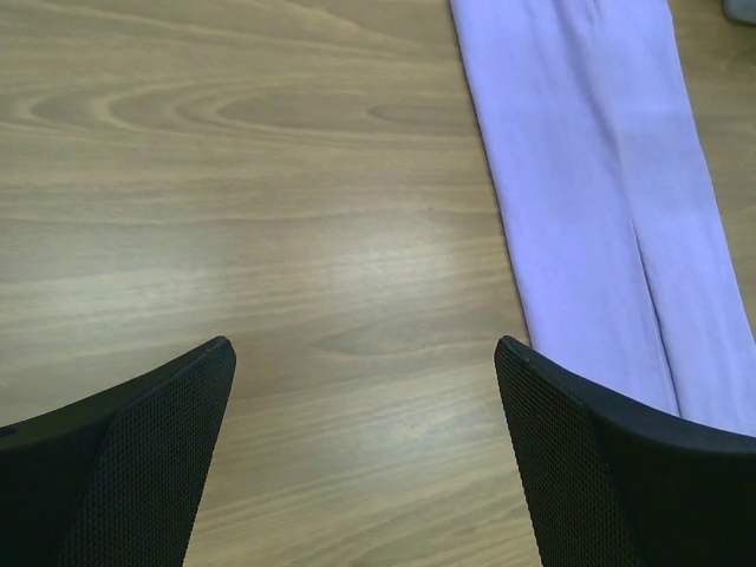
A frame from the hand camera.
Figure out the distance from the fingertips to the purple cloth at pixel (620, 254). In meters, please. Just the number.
0.303
